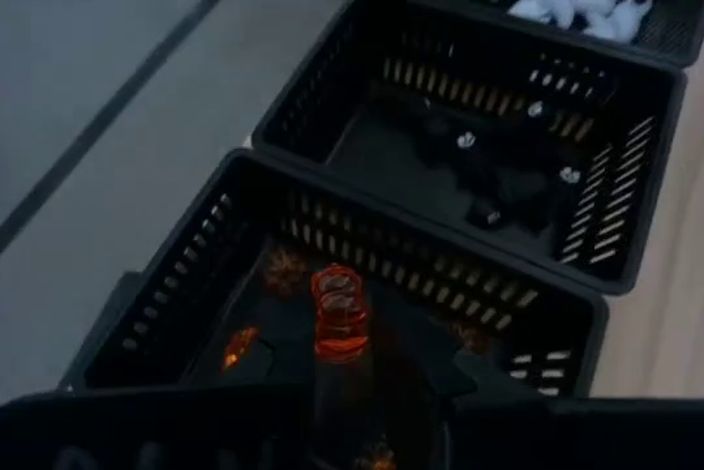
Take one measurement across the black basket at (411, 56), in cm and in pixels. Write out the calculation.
Physical size ~ 15.4 cm
Opposite edges: (296, 72), (659, 187)
Size in pixels = sqrt((659 - 296)**2 + (187 - 72)**2) = 381 px
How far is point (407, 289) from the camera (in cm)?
19.3
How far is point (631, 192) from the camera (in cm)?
16.5
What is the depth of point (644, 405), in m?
0.038
